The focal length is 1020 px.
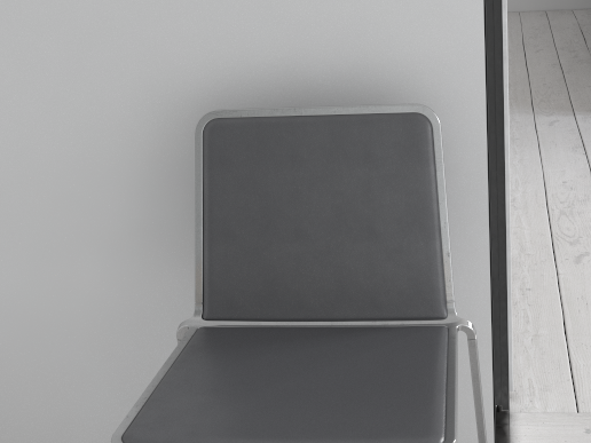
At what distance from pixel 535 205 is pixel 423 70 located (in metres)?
1.70

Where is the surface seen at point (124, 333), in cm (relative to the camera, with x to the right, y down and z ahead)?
(-34, 22, 207)

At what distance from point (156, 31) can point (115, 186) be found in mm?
314

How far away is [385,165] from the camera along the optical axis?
1692mm

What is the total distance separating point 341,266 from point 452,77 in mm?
383

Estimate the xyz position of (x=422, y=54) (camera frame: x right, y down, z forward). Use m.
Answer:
(0.22, -0.29, 1.75)

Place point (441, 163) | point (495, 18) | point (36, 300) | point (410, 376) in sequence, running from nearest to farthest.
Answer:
point (410, 376)
point (441, 163)
point (495, 18)
point (36, 300)

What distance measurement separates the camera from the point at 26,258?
2.04 metres

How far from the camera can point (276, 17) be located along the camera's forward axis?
1.77 meters

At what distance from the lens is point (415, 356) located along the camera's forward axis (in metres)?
1.59

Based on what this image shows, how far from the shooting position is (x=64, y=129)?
192 centimetres

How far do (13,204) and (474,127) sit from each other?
0.90 m

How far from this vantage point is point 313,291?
1.75 meters

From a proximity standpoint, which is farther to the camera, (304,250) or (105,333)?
(105,333)

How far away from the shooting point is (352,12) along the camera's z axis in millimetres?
1743

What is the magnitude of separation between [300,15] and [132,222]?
20.7 inches

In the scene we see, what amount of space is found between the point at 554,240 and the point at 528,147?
93 centimetres

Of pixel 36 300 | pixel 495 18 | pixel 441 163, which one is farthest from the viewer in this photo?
pixel 36 300

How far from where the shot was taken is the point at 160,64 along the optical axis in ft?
6.05

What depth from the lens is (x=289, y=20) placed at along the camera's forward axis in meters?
1.77

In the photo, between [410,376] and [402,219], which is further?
[402,219]

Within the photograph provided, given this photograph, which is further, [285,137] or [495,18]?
[495,18]

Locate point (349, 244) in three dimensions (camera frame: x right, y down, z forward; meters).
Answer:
(0.09, 0.04, 1.72)
